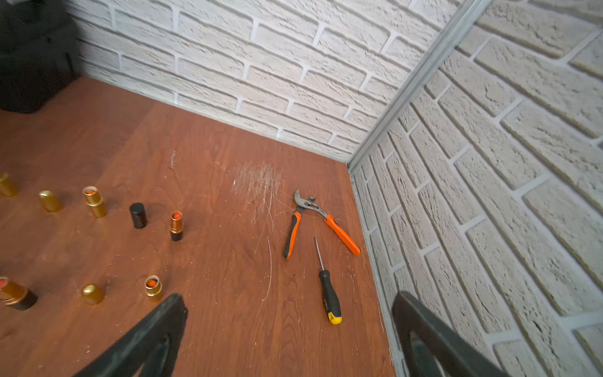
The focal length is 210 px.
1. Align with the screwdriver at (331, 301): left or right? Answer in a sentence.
With respect to the fingers, the screwdriver at (331, 301) is located on the right.
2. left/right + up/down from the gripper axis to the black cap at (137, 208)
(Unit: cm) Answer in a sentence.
The in-plane displacement from the gripper axis to the black cap at (137, 208) amounts to 25.2 centimetres to the left and 9.6 centimetres down.
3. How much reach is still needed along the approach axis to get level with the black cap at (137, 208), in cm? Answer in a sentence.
The along-axis distance from the fingertips to the black cap at (137, 208) works out to 22.5 centimetres.
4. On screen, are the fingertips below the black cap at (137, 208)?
Yes.
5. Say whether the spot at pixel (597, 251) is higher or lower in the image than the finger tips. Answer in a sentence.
The spot at pixel (597, 251) is higher in the image.
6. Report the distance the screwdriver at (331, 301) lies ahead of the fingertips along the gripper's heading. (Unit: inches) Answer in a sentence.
Along the gripper's pointing direction, the screwdriver at (331, 301) lies ahead of the fingertips by 7.9 inches.
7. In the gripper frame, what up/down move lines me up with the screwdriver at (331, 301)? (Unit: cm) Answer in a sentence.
In gripper coordinates, the vertical correction needed to align with the screwdriver at (331, 301) is 26.9 centimetres down.
